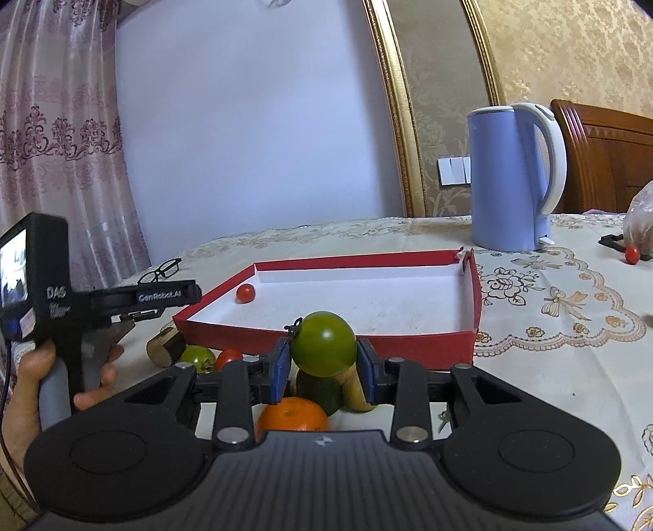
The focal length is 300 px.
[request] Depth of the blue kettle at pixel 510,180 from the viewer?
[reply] Its depth is about 0.384 m.
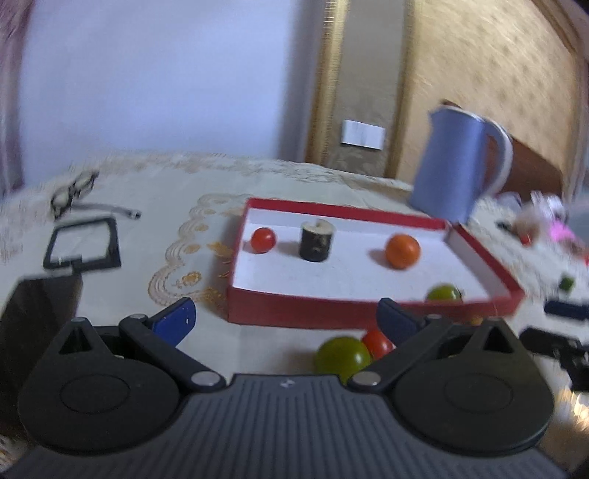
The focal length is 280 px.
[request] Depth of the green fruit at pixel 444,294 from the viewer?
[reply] Its depth is about 0.213 m.
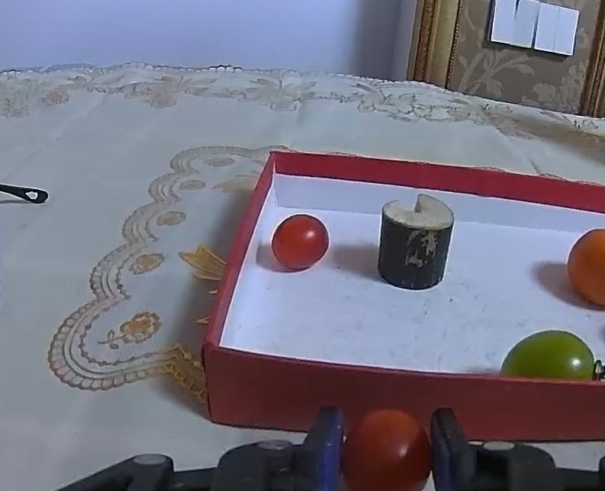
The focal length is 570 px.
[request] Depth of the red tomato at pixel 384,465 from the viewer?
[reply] Its depth is about 0.127 m.
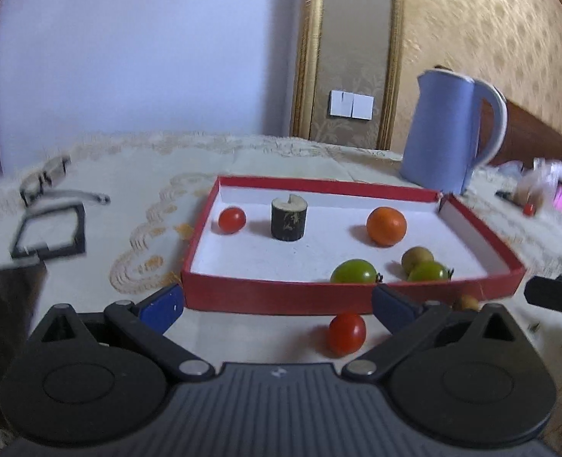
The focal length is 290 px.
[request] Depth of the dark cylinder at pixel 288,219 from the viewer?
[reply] Its depth is about 0.266 m.
